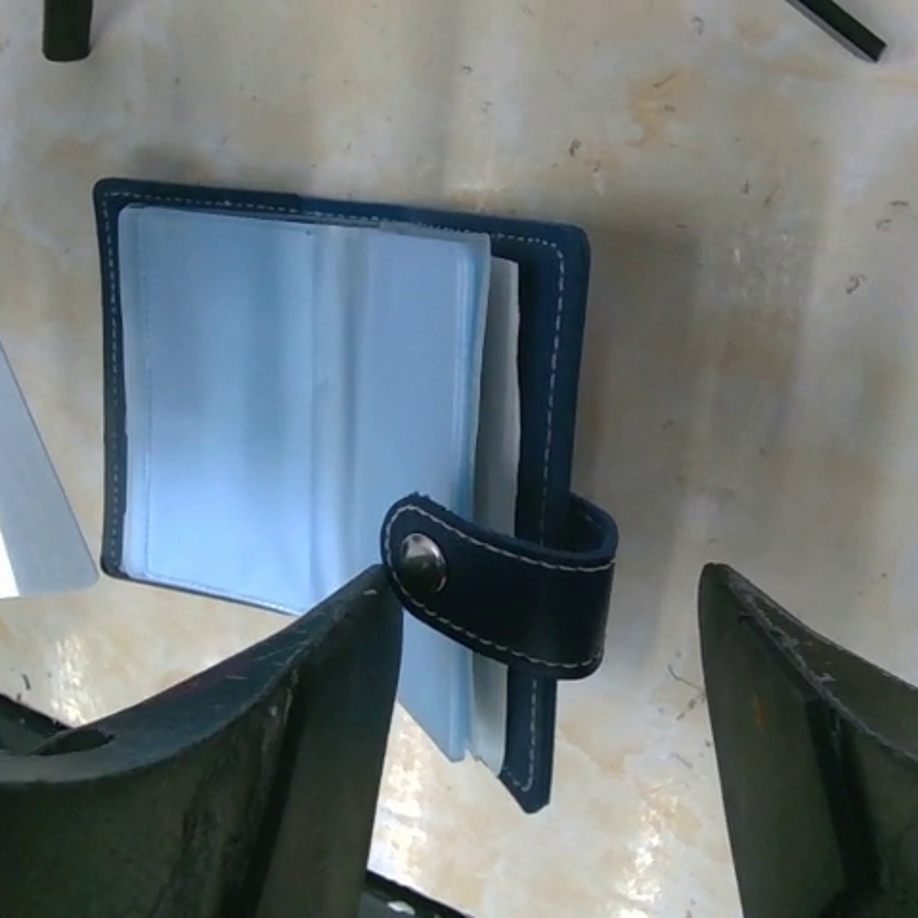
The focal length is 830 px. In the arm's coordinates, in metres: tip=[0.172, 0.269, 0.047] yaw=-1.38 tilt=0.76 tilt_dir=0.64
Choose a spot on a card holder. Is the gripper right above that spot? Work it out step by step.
Card holder: pixel (507, 591)
Going straight down, the gripper lands at: (550, 578)
Error right in the picture ≈ 0.004 m
Error up in the picture ≈ 0.006 m
Picture right, in the arm's axes = (cos(yaw), sin(yaw)) = (cos(-1.38), sin(-1.38)) = (0.190, -0.982)
Picture up, in the arm's axes = (-sin(yaw), cos(yaw)) = (0.982, 0.190)
Move = error right * picture right + error up * picture up = 0.004 * (0.190, -0.982) + 0.006 * (0.982, 0.190) = (0.007, -0.003) m
Target = tip + move = (0.172, 0.269) + (0.007, -0.003) = (0.179, 0.266) m
Distance to move = sqrt(0.007^2 + (-0.003)^2) = 0.008 m
Lined up (within 0.02 m)? 0.008 < 0.02, so yes
